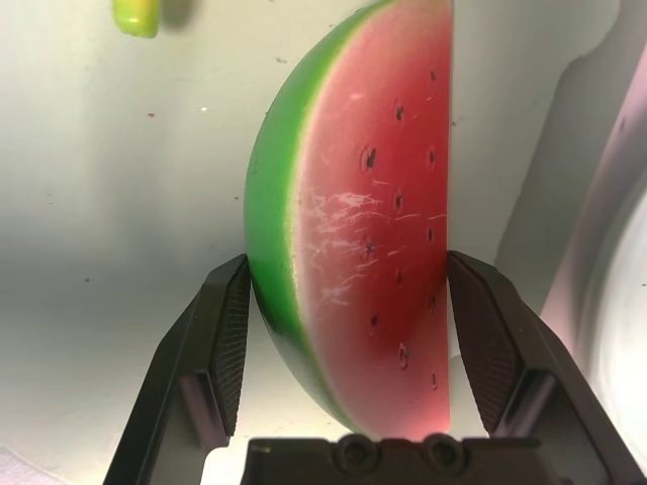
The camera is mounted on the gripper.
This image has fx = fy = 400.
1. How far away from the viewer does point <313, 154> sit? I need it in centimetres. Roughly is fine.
Approximately 9 cm.
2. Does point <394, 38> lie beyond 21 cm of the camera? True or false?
False
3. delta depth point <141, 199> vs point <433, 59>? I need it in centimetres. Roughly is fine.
Estimated 3 cm.
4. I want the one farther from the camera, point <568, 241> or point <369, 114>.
Point <568, 241> is the more distant one.
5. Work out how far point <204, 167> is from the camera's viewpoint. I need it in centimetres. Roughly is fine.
About 13 cm.
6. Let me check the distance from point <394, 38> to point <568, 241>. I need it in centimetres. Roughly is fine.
Around 9 cm, point to point.
